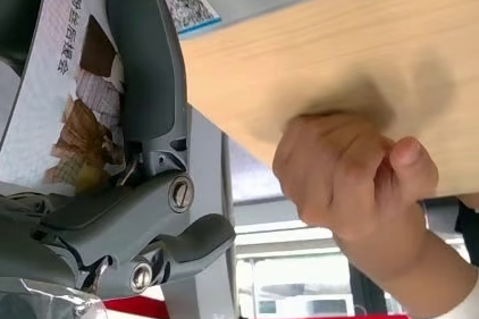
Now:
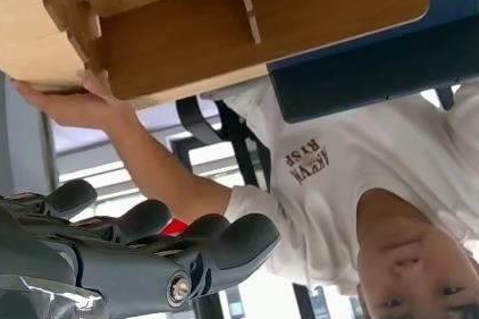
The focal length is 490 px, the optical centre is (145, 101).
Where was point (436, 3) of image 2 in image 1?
out of view
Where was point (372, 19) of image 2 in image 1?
out of view
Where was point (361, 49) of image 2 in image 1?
out of view
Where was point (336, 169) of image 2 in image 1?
out of view
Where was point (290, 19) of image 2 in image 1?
out of view
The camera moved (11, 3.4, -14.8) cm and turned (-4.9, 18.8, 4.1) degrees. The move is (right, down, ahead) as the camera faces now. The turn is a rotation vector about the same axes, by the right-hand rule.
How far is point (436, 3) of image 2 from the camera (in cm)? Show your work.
Same point in image 1: out of view, so can't triangulate
Estimated depth ≈ 53.7 cm
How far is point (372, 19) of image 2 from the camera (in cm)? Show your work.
Same point in image 1: out of view, so can't triangulate
Estimated depth ≈ 27.6 cm
